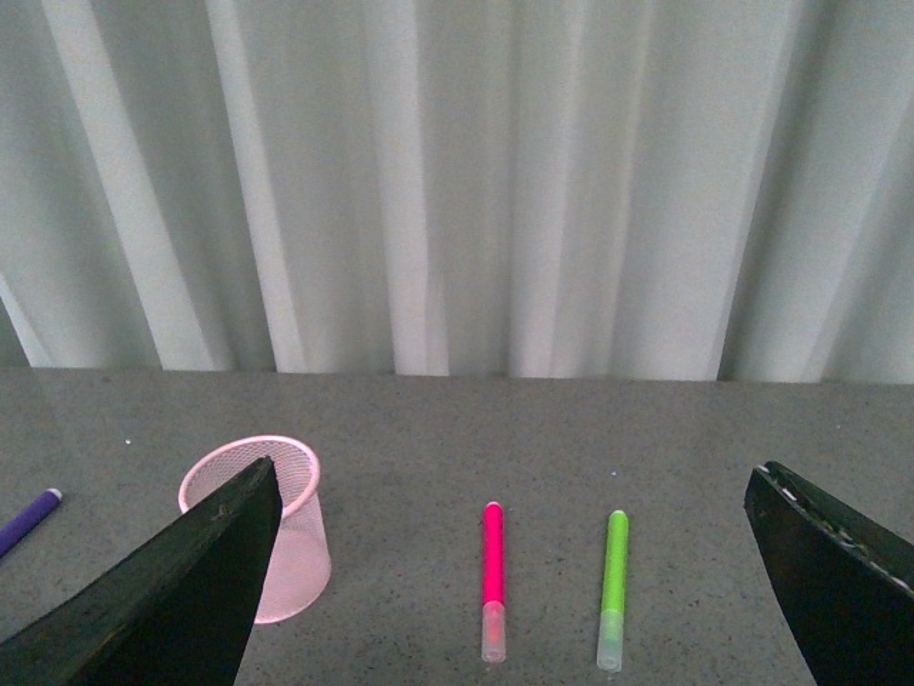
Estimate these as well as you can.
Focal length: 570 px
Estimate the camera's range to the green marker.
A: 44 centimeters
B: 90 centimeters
A
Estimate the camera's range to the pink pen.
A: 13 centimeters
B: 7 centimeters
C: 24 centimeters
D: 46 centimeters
D
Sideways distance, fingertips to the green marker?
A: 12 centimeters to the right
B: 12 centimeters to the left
A
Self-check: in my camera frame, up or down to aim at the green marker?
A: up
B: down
B
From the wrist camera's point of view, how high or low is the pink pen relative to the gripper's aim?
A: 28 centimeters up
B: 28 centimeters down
B
